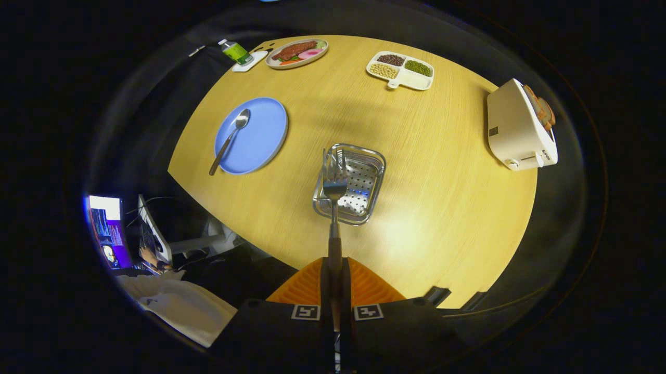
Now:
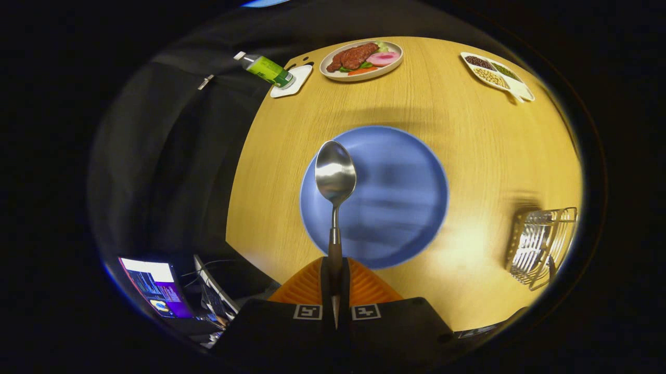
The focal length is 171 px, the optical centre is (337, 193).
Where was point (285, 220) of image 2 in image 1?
[206, 153]
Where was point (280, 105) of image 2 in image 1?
[235, 78]
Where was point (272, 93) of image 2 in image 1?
[234, 68]
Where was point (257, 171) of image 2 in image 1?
[202, 121]
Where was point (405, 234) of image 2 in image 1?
[257, 161]
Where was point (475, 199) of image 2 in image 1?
[305, 146]
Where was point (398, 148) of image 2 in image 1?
[273, 113]
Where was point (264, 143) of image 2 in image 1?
[213, 103]
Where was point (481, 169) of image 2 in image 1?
[317, 129]
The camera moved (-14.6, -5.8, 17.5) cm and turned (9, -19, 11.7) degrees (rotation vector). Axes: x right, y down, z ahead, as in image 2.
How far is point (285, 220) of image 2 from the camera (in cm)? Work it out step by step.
Same point in image 1: (206, 153)
Lens distortion: too large to triangulate
Depth by eye ≈ 30.9 cm
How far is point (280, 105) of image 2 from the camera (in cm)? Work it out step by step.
Same point in image 1: (235, 78)
Lens distortion: too large to triangulate
Depth by eye ≈ 38.7 cm
